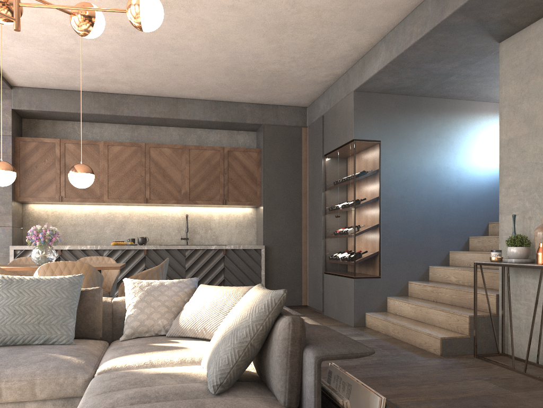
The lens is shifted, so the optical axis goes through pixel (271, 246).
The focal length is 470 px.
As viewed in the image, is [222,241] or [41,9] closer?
[41,9]

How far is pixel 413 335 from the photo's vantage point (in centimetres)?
448

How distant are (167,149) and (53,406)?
501 centimetres

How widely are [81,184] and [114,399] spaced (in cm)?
318

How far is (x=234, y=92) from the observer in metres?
6.45

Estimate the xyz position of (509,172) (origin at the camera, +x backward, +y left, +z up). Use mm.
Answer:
(-4063, -2064, 642)

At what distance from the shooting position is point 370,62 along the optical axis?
503 cm

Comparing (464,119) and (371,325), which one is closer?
(371,325)

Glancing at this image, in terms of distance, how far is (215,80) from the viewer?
5.97 m

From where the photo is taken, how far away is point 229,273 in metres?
6.77

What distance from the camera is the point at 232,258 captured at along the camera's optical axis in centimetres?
679

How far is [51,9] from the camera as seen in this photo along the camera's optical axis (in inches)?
164

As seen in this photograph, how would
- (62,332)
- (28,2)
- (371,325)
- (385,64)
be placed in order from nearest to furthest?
(62,332), (28,2), (385,64), (371,325)

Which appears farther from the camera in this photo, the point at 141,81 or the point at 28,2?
the point at 141,81

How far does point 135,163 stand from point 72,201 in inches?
39.6

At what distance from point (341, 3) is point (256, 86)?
7.53 feet

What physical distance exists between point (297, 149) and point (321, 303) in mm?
2339

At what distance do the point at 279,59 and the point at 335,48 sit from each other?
0.66m

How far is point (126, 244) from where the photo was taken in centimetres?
671

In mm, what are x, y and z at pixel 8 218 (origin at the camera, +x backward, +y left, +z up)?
(-6167, 3460, 380)

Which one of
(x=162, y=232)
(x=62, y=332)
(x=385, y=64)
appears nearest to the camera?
(x=62, y=332)

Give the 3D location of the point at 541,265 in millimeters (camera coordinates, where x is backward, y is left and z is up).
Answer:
(-3315, -1909, -130)

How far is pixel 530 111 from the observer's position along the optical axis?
3827 millimetres
